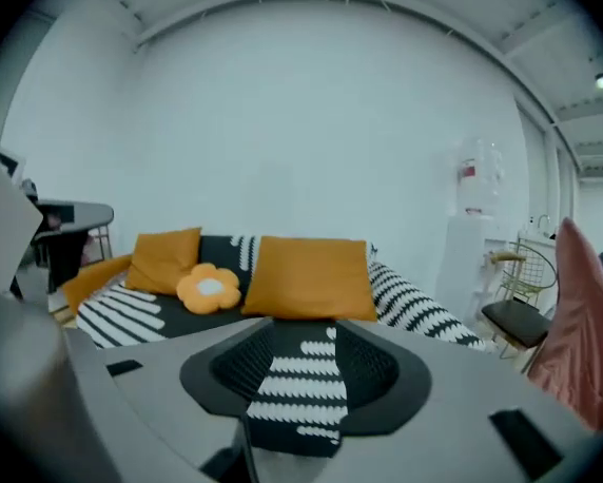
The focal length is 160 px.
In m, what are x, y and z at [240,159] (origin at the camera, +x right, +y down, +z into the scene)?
(-0.331, -0.440, 0.777)

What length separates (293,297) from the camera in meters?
0.601

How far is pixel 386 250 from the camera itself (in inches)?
34.55

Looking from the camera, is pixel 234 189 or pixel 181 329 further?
pixel 234 189

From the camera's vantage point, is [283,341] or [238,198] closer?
[283,341]

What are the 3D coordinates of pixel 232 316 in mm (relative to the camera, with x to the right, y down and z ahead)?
(-280, 305, 586)

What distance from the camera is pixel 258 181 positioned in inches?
31.93

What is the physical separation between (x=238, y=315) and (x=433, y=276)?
1.229 metres

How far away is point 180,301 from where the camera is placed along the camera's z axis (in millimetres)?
641

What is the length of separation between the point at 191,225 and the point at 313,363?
97.6 centimetres

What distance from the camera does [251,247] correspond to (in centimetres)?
82.4

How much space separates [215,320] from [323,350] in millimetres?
422

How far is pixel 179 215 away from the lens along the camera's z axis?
0.870 m

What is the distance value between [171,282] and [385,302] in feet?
3.221

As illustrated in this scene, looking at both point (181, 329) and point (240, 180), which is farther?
point (240, 180)

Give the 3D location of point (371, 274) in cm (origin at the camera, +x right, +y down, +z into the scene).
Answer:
(32.4, 15.5, 69.1)

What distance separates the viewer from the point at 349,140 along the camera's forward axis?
73.9 cm

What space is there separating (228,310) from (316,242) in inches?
19.62

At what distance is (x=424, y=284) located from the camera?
91.8 centimetres

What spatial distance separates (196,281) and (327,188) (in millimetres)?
795

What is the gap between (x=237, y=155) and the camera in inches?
30.35
